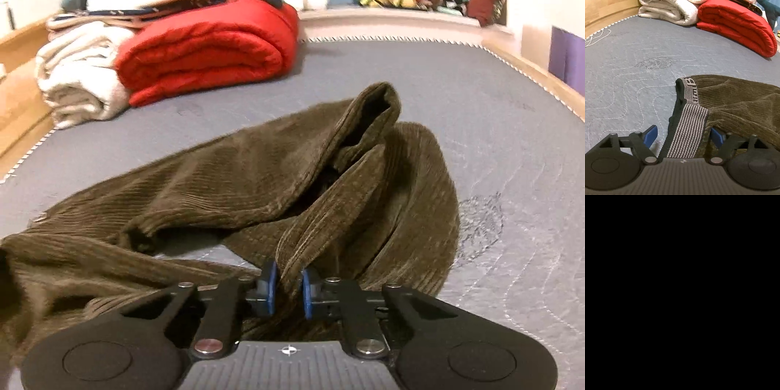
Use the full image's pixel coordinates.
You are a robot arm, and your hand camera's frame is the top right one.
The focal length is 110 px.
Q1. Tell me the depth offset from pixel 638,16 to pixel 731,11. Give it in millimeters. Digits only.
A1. -282

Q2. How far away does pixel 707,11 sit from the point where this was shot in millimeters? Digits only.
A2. 522

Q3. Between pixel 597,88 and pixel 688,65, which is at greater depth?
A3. pixel 688,65

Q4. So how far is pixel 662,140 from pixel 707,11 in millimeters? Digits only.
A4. 715

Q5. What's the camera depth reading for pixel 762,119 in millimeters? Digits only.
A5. 222

